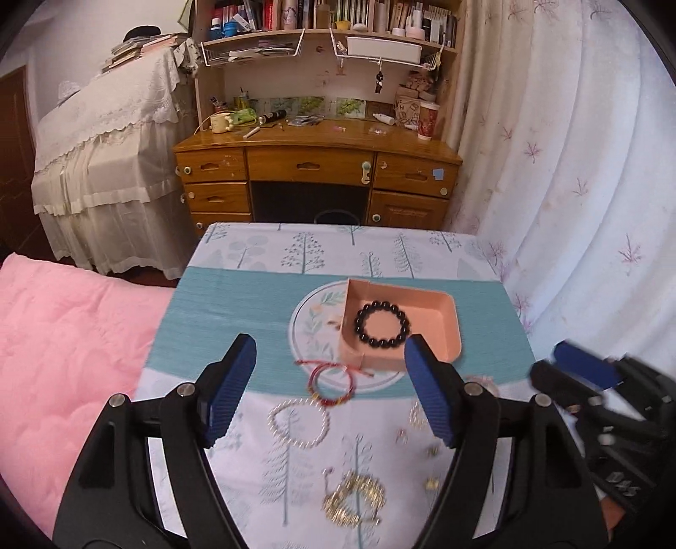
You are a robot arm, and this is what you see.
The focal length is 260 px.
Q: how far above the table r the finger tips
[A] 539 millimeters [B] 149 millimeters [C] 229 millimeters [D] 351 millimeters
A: C
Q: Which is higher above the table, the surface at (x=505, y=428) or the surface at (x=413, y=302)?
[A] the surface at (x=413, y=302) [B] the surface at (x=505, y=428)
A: B
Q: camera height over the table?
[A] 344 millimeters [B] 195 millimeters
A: A
